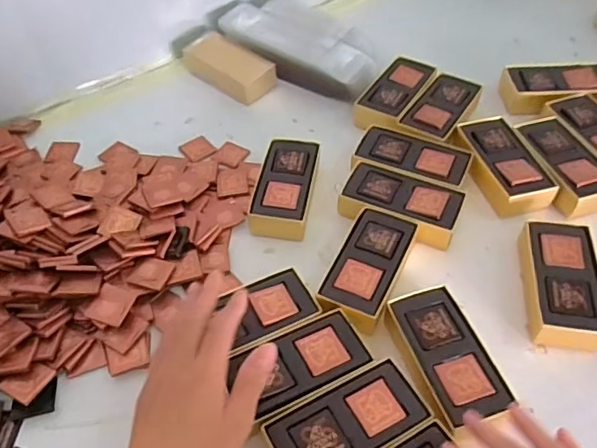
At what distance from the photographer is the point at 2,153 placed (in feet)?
2.03

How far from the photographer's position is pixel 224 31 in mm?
716

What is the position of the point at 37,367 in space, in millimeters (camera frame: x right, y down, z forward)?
(-215, 118, 430)

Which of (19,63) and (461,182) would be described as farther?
(19,63)

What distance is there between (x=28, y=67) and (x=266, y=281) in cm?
45.4

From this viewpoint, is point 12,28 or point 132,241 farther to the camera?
point 12,28

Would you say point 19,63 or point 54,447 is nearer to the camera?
point 54,447

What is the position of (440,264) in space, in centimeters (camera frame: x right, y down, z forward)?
(13.5, 3.9, 51.5)

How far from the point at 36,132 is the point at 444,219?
0.50 metres

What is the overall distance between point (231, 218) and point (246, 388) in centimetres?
22.8

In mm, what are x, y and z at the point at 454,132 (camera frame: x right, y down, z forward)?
(171, -100, 599)

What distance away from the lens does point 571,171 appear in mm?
557

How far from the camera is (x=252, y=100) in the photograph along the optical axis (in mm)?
680

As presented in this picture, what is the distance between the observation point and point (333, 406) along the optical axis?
15.56 inches

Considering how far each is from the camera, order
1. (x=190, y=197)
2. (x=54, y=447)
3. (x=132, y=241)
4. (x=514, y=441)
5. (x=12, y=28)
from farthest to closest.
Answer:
1. (x=12, y=28)
2. (x=190, y=197)
3. (x=132, y=241)
4. (x=54, y=447)
5. (x=514, y=441)

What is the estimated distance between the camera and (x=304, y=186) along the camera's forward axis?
0.54 metres

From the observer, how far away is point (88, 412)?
427mm

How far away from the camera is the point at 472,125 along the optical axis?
1.962 feet

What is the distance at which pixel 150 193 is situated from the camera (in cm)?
55.4

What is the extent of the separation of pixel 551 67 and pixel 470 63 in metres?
0.11

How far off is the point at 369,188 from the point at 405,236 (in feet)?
0.22

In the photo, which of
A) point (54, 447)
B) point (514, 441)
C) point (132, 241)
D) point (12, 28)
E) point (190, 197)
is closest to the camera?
point (514, 441)

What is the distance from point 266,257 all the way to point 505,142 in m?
0.28
